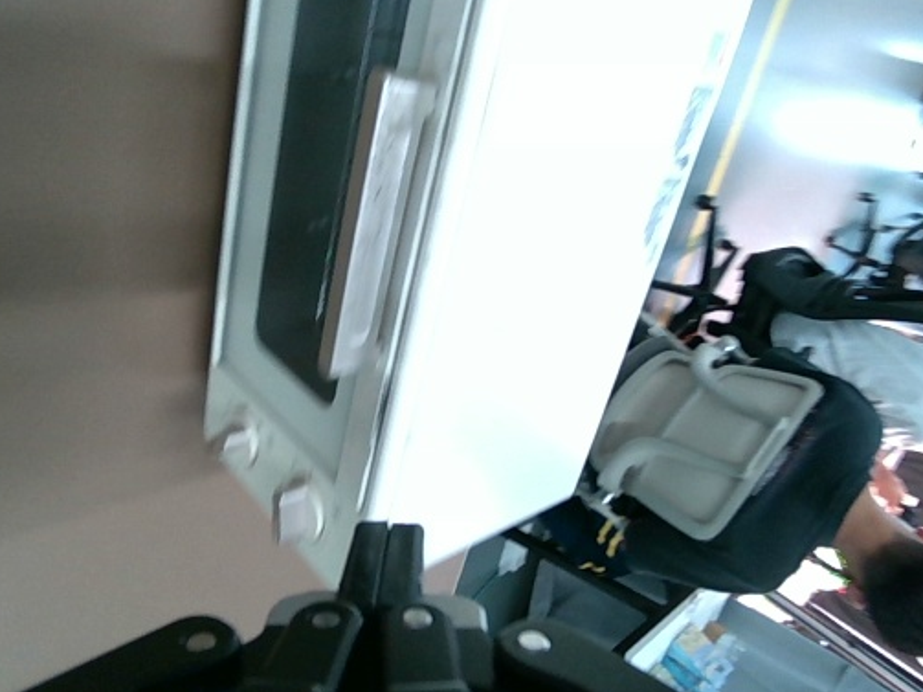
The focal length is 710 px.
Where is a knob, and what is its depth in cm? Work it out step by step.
Pixel: (298, 513)
Edge pixels: (297, 478), (297, 544)
Size in the image = 544 - 478 = 66 px
Real size ≈ 3.7 cm
Depth = focal length · real size / size in the image = 710 · 3.7 / 66 = 39.8 cm
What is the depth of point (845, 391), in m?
1.49
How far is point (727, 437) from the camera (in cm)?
151.1
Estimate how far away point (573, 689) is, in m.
0.09
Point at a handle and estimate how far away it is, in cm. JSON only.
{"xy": [395, 109], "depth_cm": 27.6}
